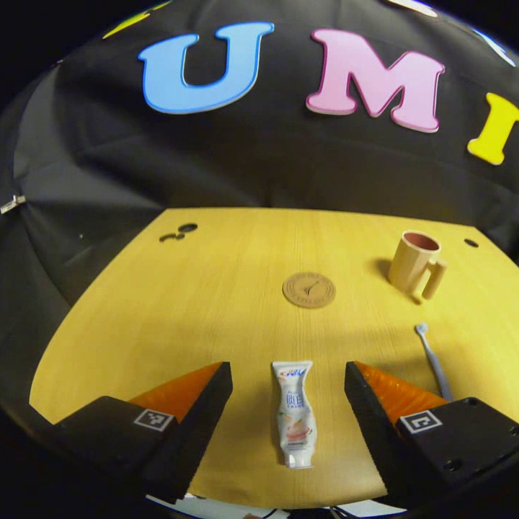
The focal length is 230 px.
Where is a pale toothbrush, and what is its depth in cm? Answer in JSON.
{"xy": [432, 361], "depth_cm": 25.6}
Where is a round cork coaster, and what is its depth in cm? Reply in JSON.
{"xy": [308, 290], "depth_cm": 40.0}
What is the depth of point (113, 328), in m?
0.285
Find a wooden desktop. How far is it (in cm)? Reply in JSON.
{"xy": [192, 309], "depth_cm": 34.4}
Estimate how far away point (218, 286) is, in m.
0.396
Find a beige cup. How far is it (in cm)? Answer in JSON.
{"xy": [417, 256], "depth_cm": 33.7}
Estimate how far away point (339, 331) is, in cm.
32.5
